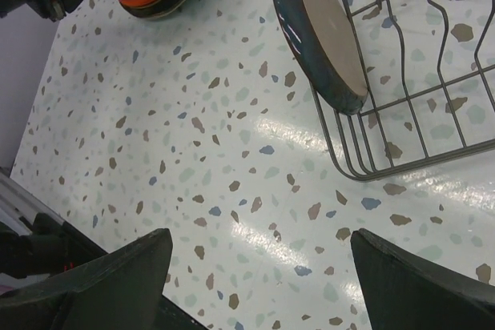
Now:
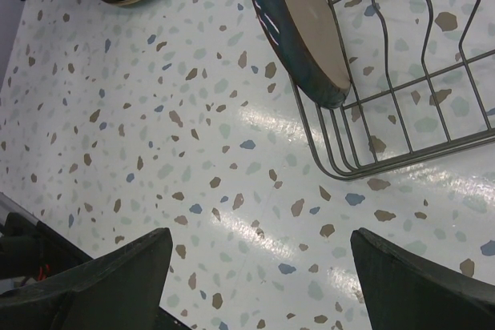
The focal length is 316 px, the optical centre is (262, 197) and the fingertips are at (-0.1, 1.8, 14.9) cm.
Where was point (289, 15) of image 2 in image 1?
[311, 26]
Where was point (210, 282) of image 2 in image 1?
[227, 282]
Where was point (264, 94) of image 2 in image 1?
[284, 102]
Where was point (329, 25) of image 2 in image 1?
[348, 36]
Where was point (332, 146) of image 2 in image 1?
[349, 150]
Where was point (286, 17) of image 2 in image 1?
[308, 28]
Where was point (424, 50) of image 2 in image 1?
[440, 59]
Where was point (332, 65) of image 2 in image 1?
[350, 73]
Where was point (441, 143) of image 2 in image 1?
[457, 149]
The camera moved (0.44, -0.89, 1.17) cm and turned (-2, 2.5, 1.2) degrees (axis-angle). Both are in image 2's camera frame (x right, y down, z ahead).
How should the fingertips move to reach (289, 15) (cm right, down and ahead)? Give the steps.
Match in image 1: (311, 26)
Lens distortion: small
Without the rotation = (311, 26) rotated by (2, -2.5, -1.2) degrees = (294, 12)
Disparity in x = 294 - 289 = 5 px, too small to triangulate
Depth by eye: about 20.5 cm
Right of the camera = (x - centre x) * depth / focal length = (289 - 262) * 20.5 / 316 = 1.8 cm
Down from the camera = (y - centre y) * depth / focal length = (15 - 197) * 20.5 / 316 = -11.8 cm
From the fingertips = (right, down, depth) - fingertips = (1.8, -11.8, 20.5) - (-0.1, 1.8, 14.9) = (1.9, -13.6, 5.6) cm
Would the fingertips close on that exact spot? no
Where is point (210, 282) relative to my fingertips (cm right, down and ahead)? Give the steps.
Match in image 1: (227, 282)
Lens distortion: small
Without the rotation = (227, 282) rotated by (2, -2.5, -1.2) degrees = (215, 272)
Disparity in y = 272 - 282 = -10 px
Pixels from centre = 272 - 197 = 75 px
Depth = (focal length * move down - pixels from centre * move ahead) / disparity = (316 * (-0.89) - 75 * 1.17) / (-10) = (-281.24 - 87.75) / (-10) = -368.99 / (-10) = 36.9 cm
Right of the camera = (x - centre x) * depth / focal length = (210 - 262) * 36.9 / 316 = -6.1 cm
Down from the camera = (y - centre y) * depth / focal length = (282 - 197) * 36.9 / 316 = 9.9 cm
From the fingertips = (right, down, depth) - fingertips = (-6.1, 9.9, 36.9) - (-0.1, 1.8, 14.9) = (-6.0, 8.1, 22.0) cm
Would the fingertips close on that exact spot? no
